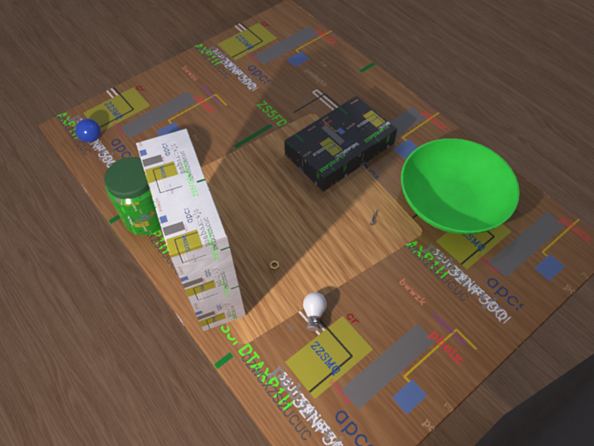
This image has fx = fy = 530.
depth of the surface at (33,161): 194.9 centimeters
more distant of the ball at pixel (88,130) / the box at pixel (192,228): the ball
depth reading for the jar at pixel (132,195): 73.8 centimeters
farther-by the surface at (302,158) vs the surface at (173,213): 28.3 centimeters
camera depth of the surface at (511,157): 194.4 centimeters
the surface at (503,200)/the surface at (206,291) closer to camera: the surface at (206,291)
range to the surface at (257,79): 101.2 centimeters
